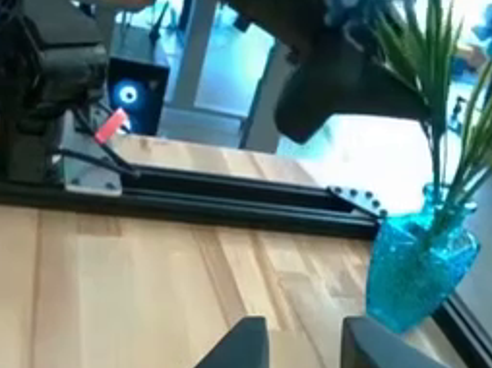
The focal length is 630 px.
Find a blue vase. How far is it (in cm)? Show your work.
Position in the image: (419, 264)
Edge pixels: (377, 234), (455, 285)
Apparent size = √((455 - 377)² + (285 - 234)²) = 93 px
True size ≈ 7.5 cm
Distance = focal length × true size / apparent size = 630 × 7.5 / 93 = 50.8 cm
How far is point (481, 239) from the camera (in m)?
2.834
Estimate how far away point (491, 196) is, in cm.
330.8
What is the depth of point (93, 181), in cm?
58.5
